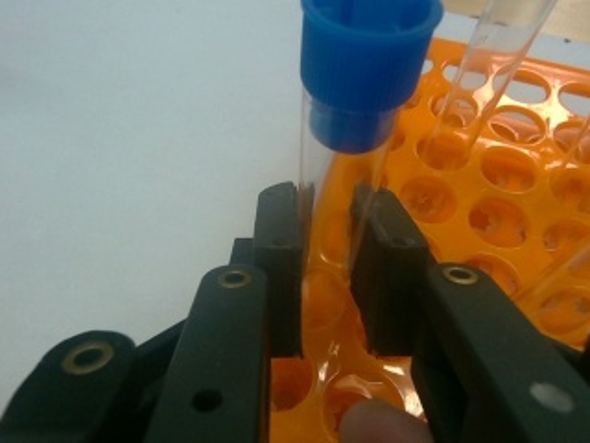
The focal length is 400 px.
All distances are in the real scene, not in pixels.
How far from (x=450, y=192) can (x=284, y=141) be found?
4.04 inches

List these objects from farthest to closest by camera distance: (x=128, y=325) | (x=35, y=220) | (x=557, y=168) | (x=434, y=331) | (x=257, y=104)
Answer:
1. (x=257, y=104)
2. (x=35, y=220)
3. (x=128, y=325)
4. (x=557, y=168)
5. (x=434, y=331)

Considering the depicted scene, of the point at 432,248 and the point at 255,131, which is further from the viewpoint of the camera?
the point at 255,131

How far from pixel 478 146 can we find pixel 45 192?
196mm

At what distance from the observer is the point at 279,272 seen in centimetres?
7.8

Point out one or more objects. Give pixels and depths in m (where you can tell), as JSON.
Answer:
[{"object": "rack", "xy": [502, 185], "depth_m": 0.134}, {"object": "clear blue-capped tube", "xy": [365, 74]}]

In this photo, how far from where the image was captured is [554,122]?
0.15 m

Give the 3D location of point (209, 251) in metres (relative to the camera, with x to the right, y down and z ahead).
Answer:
(-0.038, 0.013, 0.177)

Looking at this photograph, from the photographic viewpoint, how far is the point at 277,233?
8.1 cm

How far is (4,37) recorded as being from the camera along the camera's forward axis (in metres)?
0.27

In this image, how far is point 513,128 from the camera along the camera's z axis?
14.8 centimetres

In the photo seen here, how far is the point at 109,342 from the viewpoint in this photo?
61mm

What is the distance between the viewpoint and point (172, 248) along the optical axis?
17.8cm

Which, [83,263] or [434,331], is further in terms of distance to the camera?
[83,263]

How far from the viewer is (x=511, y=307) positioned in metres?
0.07

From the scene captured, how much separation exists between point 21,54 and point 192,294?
0.694ft

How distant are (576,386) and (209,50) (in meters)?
0.26

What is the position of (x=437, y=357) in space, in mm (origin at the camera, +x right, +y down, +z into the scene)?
(25, 24, 71)
